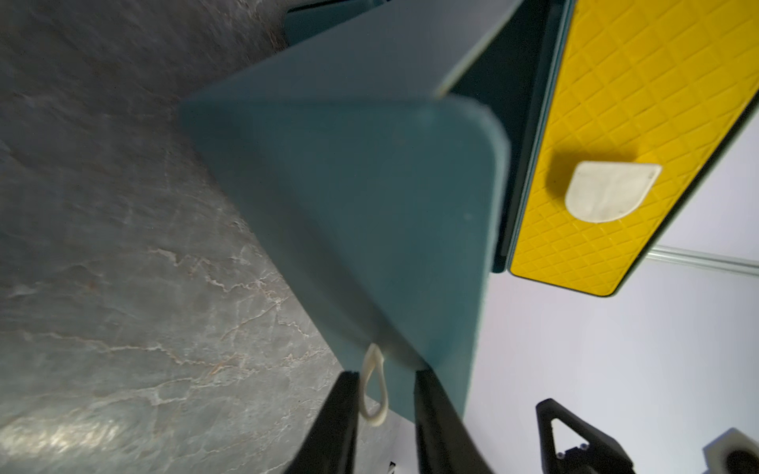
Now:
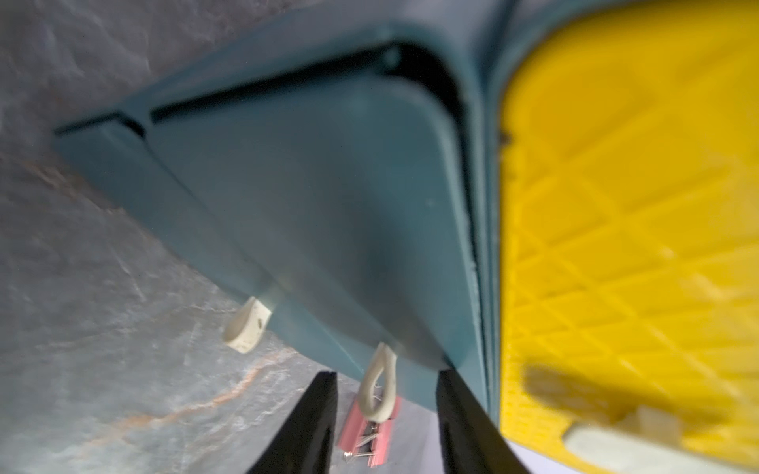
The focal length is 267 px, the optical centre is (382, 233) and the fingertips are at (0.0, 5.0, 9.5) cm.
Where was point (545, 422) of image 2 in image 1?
[553, 209]
